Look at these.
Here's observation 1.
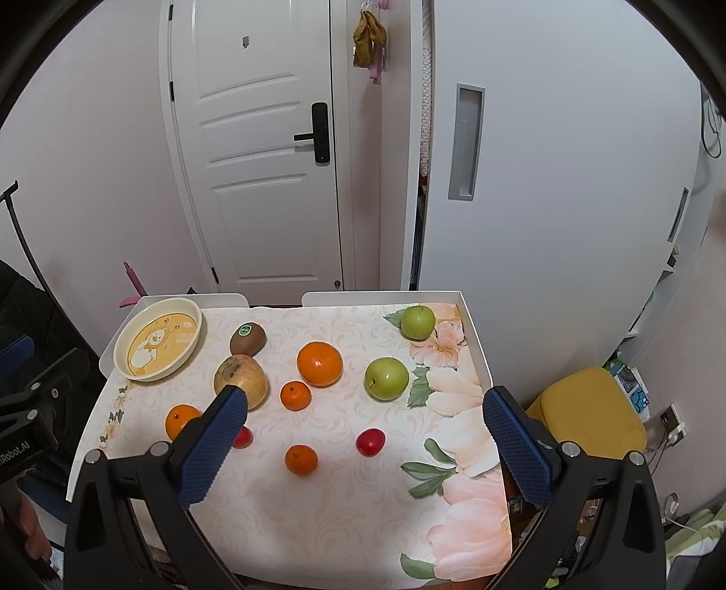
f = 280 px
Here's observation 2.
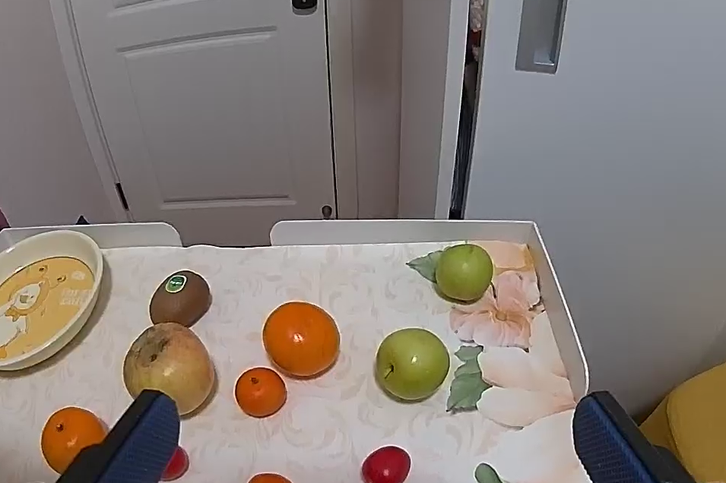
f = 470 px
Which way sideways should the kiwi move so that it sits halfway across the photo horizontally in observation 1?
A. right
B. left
A
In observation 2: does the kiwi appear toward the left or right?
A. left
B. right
A
